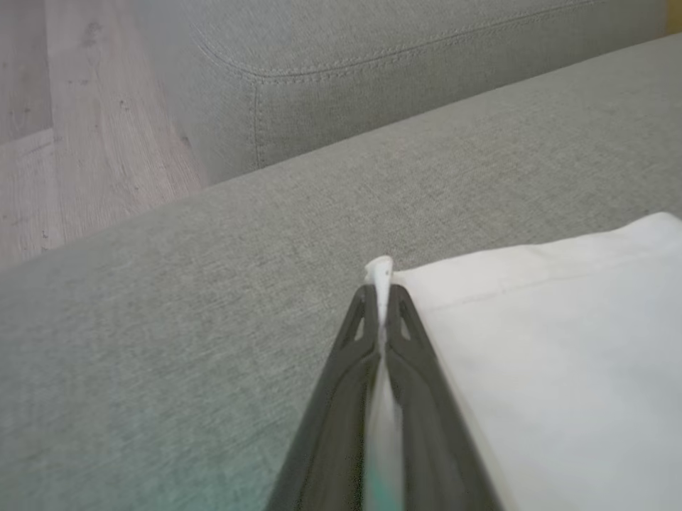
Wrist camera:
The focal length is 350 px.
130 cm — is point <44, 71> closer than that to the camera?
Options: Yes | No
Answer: Yes
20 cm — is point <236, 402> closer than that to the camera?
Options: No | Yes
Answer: Yes
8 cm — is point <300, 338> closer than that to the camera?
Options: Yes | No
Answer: No
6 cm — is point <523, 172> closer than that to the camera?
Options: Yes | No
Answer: No
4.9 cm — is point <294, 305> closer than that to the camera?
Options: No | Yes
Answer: No
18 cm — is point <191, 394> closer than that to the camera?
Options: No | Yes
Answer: Yes
